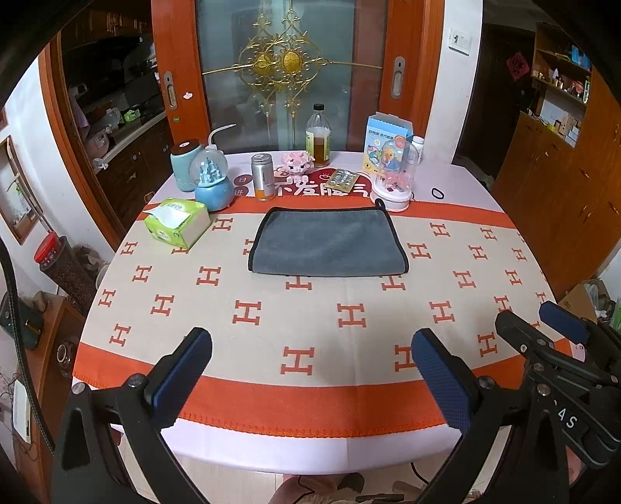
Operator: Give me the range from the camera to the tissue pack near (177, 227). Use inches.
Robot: 17.1in
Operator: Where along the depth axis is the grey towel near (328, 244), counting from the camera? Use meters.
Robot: 0.467m
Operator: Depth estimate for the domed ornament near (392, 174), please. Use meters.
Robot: 0.505m
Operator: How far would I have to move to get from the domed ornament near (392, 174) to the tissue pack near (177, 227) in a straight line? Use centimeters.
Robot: 48.8cm
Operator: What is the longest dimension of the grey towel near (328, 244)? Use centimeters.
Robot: 29.6cm
